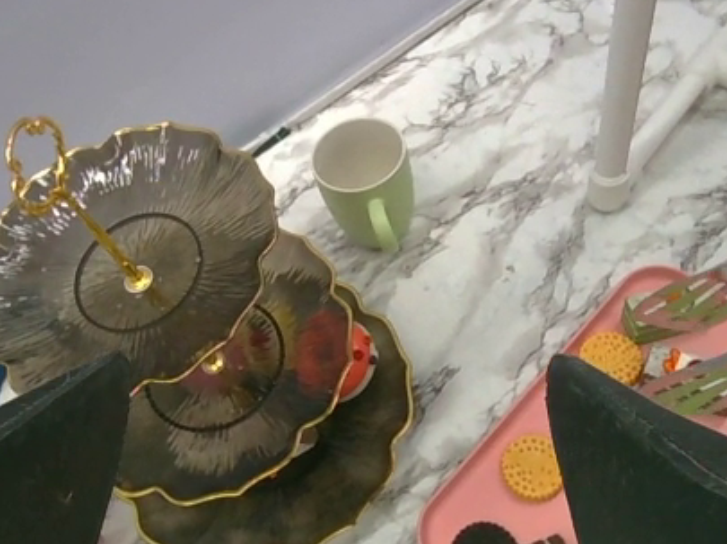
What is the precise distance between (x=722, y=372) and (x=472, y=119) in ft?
1.557

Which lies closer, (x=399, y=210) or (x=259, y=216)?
(x=259, y=216)

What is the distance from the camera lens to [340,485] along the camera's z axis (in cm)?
51.9

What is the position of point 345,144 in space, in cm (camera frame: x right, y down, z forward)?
(-1.6, -11.1, 61.6)

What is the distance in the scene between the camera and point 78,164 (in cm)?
41.2

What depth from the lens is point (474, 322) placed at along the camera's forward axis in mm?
595

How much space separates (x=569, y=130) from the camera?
68.5 cm

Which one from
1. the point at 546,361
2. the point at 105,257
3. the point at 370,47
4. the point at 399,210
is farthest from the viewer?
the point at 370,47

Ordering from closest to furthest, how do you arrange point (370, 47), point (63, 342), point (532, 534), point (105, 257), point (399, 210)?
1. point (63, 342)
2. point (105, 257)
3. point (532, 534)
4. point (399, 210)
5. point (370, 47)

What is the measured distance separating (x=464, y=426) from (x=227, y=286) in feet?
0.866

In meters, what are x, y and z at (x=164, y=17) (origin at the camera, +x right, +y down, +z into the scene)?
(-0.178, -0.228, 0.630)

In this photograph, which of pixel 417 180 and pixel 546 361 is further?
pixel 417 180

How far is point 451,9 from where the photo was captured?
0.814 meters

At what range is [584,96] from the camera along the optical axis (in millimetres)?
705

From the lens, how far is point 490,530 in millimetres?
496

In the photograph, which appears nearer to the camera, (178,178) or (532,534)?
(178,178)

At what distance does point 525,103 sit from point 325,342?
1.262 ft

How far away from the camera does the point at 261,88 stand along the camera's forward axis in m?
0.740

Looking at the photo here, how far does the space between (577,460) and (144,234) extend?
1.076ft

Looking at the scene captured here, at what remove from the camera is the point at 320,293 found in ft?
1.559

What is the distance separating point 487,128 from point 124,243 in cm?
42.0

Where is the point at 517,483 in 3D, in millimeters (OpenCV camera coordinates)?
(112, 154, 507)

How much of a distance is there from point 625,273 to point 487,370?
0.476 feet
